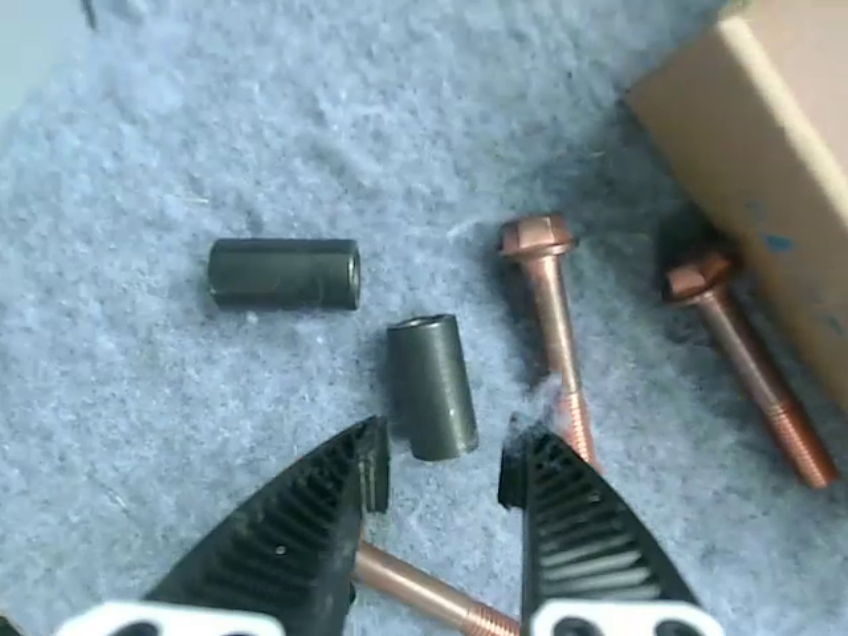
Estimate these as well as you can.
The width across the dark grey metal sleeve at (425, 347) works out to 2cm.
